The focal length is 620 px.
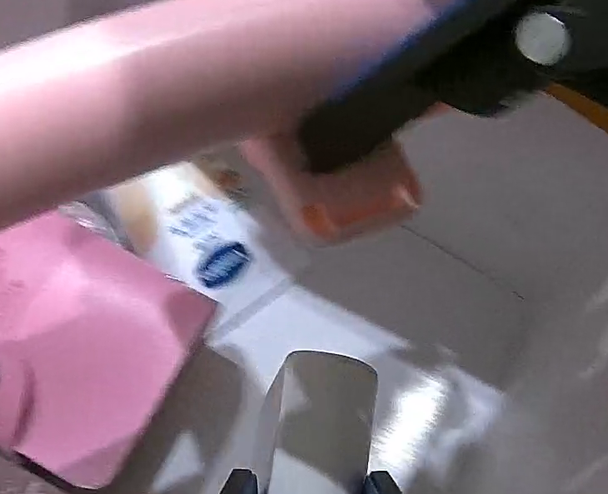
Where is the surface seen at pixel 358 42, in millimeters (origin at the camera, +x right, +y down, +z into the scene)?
(9, -34, 101)

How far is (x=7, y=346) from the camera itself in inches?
6.33

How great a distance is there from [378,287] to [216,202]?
68 millimetres

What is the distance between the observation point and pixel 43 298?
0.552 feet

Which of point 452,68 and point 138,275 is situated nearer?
point 452,68

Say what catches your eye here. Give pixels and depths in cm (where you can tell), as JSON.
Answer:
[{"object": "pink snap wallet", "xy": [37, 341], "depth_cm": 16.4}, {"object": "white cylinder", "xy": [316, 474], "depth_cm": 12.7}, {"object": "blue logo", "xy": [221, 265]}]

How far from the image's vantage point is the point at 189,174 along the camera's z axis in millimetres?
235

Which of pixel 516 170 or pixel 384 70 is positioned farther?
pixel 516 170

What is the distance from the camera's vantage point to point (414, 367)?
22.3 cm

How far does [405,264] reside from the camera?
0.241m

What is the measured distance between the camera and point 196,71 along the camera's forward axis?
3.67 inches

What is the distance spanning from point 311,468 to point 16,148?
88mm

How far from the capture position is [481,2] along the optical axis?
8.7 centimetres

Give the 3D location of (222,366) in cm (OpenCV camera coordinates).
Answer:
(-2.8, 4.0, 21.1)

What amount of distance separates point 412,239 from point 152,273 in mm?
110

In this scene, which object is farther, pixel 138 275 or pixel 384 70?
pixel 138 275

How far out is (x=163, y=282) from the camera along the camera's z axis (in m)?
0.182

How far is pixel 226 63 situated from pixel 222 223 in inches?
5.49
